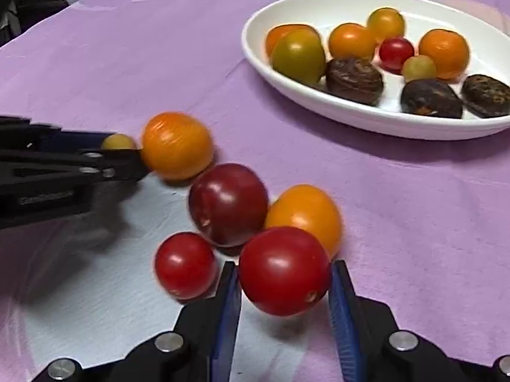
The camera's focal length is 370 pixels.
Operator: What distance is the white plate at (499, 58) from the camera at, in m?
Robot: 0.288 metres
Operator: Hey, how wide's the red tomato at (283, 265), in m?
Robot: 0.028 metres
Operator: So which is further, the red tomato at (283, 265) or the orange fruit at (177, 144)?
Robot: the orange fruit
Operator: what's the real distance the red tomato at (283, 265) to the orange fruit at (177, 144)
Give it in m.
Robot: 0.111 metres
